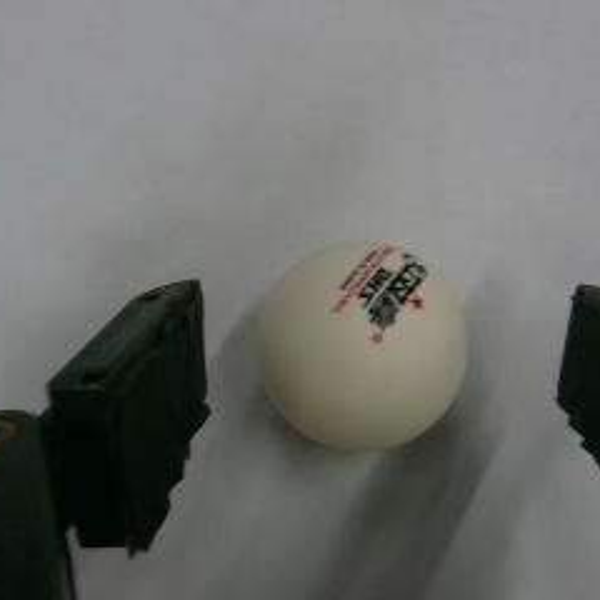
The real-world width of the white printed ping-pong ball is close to 4 cm.
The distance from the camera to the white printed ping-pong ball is 9 cm.
